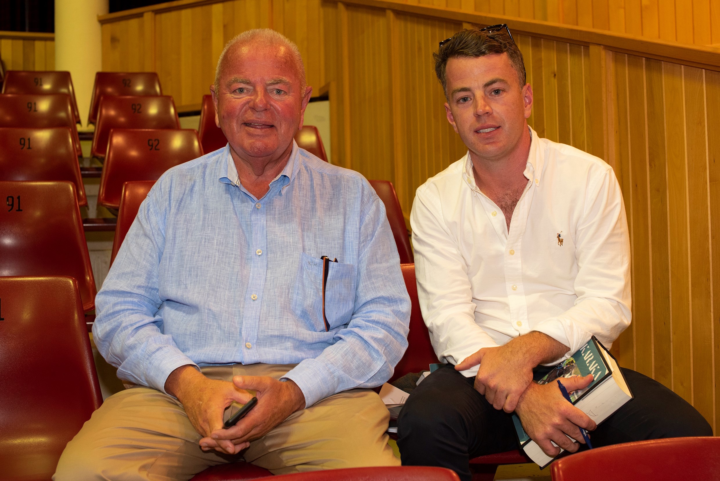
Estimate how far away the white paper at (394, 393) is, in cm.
154.7
